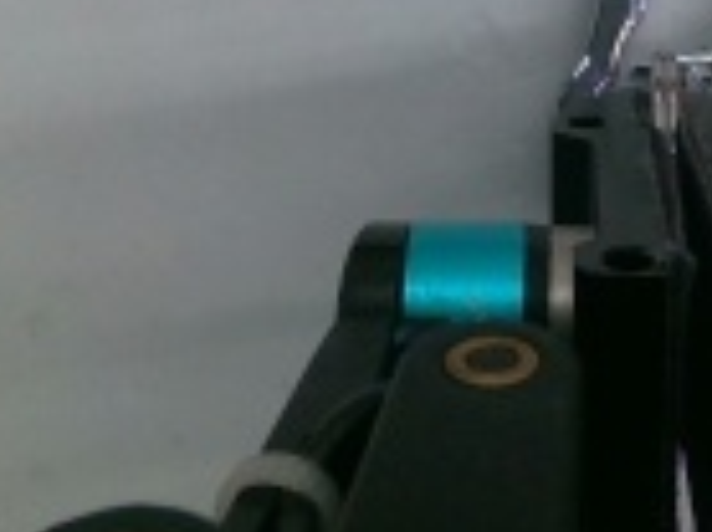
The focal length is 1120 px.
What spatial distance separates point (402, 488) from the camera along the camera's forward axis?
2.43 inches

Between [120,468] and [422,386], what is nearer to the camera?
[422,386]

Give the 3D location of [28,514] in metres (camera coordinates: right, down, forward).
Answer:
(-0.032, 0.024, 0.121)

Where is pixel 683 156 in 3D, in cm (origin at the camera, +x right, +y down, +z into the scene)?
(2.7, -0.9, 9.0)

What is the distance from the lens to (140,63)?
11.9cm

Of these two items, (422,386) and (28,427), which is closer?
(422,386)

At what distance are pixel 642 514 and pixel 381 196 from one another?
0.050 m

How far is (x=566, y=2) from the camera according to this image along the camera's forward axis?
0.383 ft

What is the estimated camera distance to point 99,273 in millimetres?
120

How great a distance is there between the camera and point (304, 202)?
0.119 meters

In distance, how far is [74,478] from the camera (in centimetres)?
12.1

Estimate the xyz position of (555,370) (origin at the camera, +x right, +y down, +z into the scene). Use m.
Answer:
(0.013, 0.007, 0.070)

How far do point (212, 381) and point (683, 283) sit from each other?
0.057 m

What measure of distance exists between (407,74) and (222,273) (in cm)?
2.8

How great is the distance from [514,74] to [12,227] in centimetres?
5.4

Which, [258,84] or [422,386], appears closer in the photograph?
[422,386]

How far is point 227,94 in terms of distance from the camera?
11.9cm

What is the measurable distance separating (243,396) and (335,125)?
29mm

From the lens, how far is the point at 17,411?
0.397 feet

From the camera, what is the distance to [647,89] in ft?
0.343
